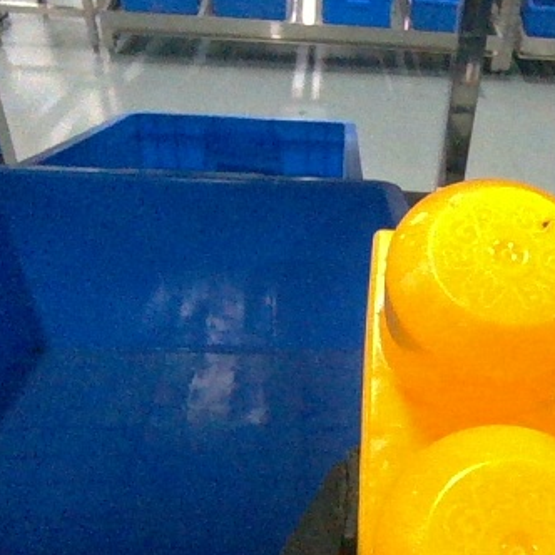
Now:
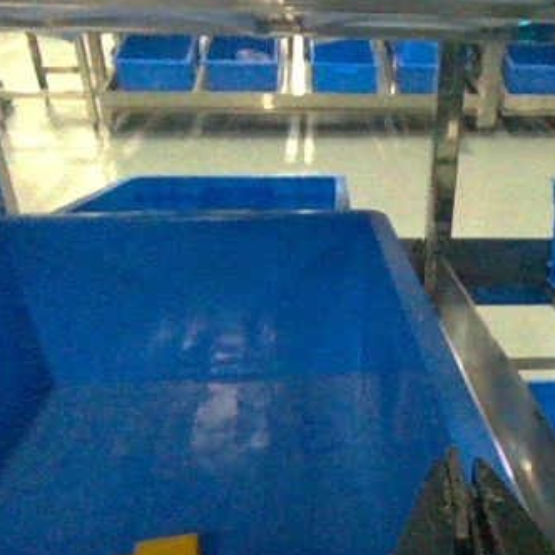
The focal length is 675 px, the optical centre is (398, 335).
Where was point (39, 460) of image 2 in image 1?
[28, 424]
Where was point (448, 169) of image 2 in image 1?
[465, 118]
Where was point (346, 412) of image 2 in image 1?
[347, 386]
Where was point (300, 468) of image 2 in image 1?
[296, 446]
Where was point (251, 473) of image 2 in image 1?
[246, 449]
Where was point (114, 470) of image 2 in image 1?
[106, 439]
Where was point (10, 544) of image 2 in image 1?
out of view
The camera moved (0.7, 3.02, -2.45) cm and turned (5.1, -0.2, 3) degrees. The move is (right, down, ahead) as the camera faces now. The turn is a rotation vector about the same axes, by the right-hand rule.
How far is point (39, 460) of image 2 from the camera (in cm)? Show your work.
Same point in image 1: (28, 424)
Lens distortion: small
Corrected for the turn = (28, 424) rotated by (-5.1, 0.2, -3) degrees = (32, 505)
Parallax in y = 505 − 460 = 45 px
Pixels from centre = 505 − 335 = 170 px
Depth = (focal length × move down − pixels from centre × move ahead) ÷ parallax = (675 × 3.02 − 170 × (-2.45)) ÷ 45 = (2038.5 − (-416.5)) ÷ 45 = 2455 ÷ 45 = 54.6 cm
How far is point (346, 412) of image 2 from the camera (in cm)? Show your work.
Same point in image 1: (347, 386)
Lens distortion: small
Corrected for the turn = (347, 386) rotated by (-5.1, 0.2, -3) degrees = (353, 450)
Parallax in y = 450 − 412 = 38 px
Pixels from centre = 450 − 335 = 115 px
Depth = (focal length × move down − pixels from centre × move ahead) ÷ parallax = (675 × 3.02 − 115 × (-2.45)) ÷ 38 = (2038.5 − (-281.75)) ÷ 38 = 2320.25 ÷ 38 = 61.1 cm
